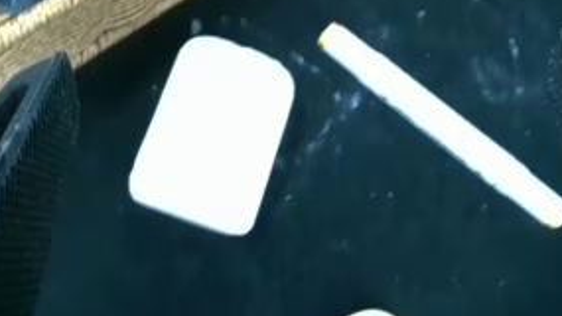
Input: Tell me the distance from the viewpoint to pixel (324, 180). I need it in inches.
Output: Approx. 12.6 inches
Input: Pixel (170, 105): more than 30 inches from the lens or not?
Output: No
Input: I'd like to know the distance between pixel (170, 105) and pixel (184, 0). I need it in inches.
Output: Approx. 2.7 inches
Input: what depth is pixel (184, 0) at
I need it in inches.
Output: Approx. 13.0 inches
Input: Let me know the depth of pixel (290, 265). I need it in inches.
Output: Approx. 12.1 inches
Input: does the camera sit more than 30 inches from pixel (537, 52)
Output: No
